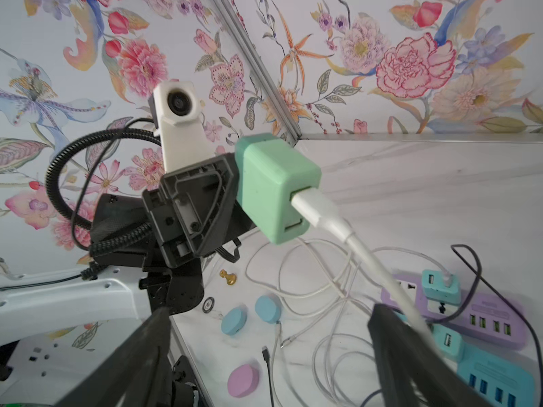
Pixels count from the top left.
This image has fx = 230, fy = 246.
Across the image, toward the purple power strip, which way does the green adapter need to go? Left or right? right
Is the plug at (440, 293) to the right of the robot's fingers? (Y/N) Y
Is the green adapter farther from or closer to the camera than the purple power strip? State which. closer
